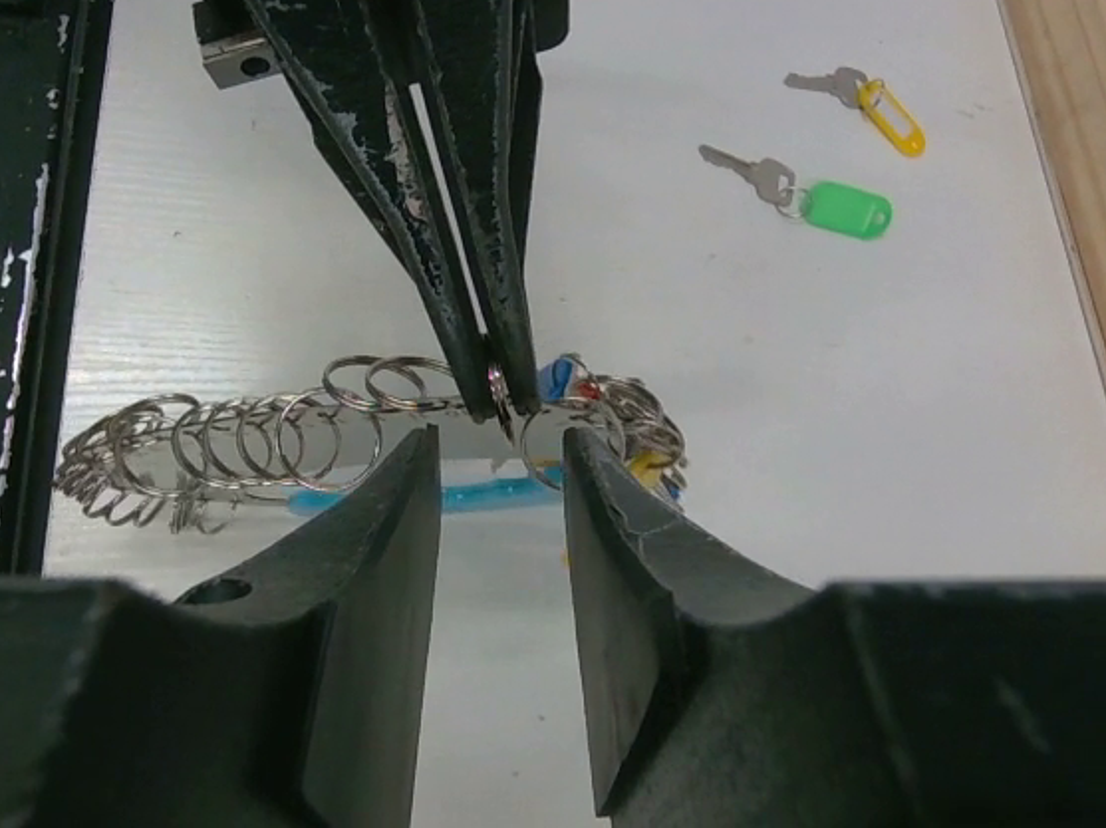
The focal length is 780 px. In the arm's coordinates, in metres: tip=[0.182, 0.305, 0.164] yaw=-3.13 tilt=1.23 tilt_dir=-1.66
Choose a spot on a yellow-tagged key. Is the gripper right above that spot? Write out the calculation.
Yellow-tagged key: pixel (884, 112)
Going straight down, the gripper lands at: (393, 524)
Error right in the picture ≈ 0.253 m
Error up in the picture ≈ 0.225 m
Picture right, in the arm's axes = (cos(yaw), sin(yaw)) = (cos(-3.13), sin(-3.13)) = (-1.000, -0.012)
Picture up, in the arm's axes = (-sin(yaw), cos(yaw)) = (0.012, -1.000)
Move = error right * picture right + error up * picture up = 0.253 * (-1.000, -0.012) + 0.225 * (0.012, -1.000) = (-0.250, -0.228) m
Target = tip + move = (0.182, 0.305) + (-0.250, -0.228) = (-0.068, 0.077) m
Length of the move = sqrt((-0.250)^2 + (-0.228)^2) = 0.338 m
Lined up (within 0.02 m)? 0.338 >= 0.02, so no
